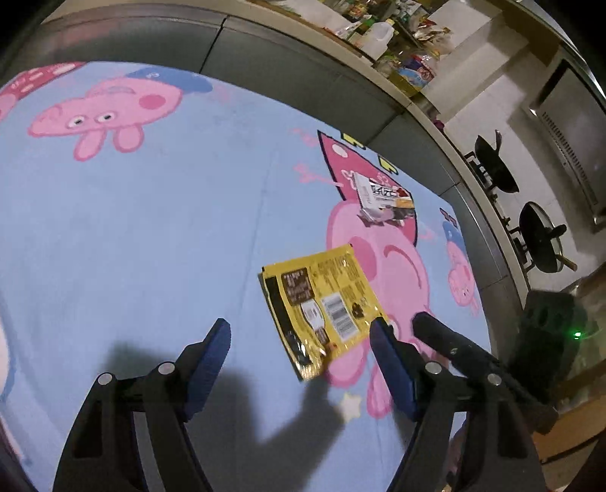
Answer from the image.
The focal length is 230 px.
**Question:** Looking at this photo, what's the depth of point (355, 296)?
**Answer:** 19.2 centimeters

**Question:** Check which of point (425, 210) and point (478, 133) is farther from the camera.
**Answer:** point (478, 133)

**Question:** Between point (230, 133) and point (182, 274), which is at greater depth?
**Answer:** point (230, 133)

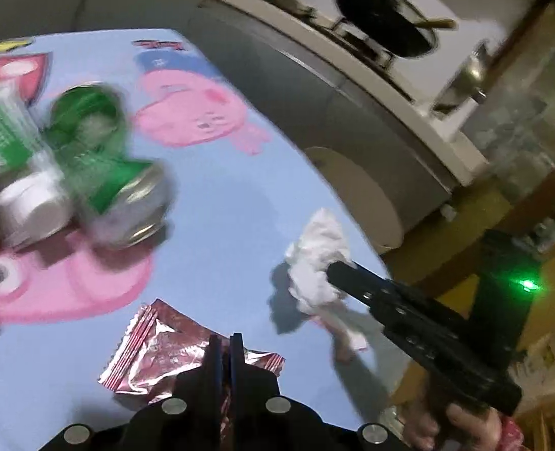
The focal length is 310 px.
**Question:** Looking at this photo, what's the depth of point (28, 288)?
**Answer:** 13.0 centimeters

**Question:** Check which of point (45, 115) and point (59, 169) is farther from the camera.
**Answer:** point (45, 115)

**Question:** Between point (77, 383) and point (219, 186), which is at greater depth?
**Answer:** point (219, 186)

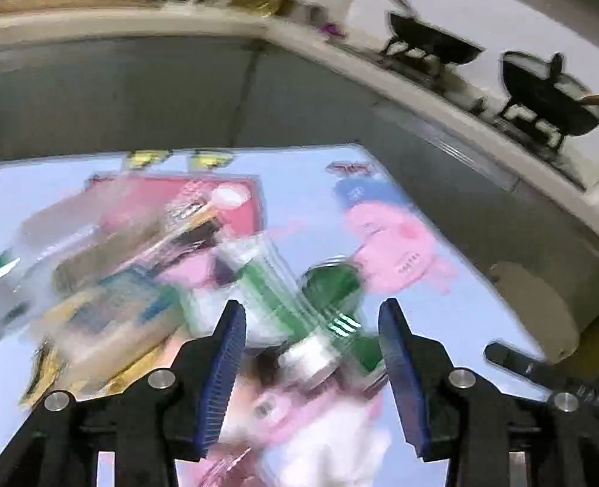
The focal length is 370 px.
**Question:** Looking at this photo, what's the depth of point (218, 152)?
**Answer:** 48.7 centimeters

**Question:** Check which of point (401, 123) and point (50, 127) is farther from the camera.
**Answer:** point (401, 123)

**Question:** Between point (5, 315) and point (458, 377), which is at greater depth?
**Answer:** point (5, 315)

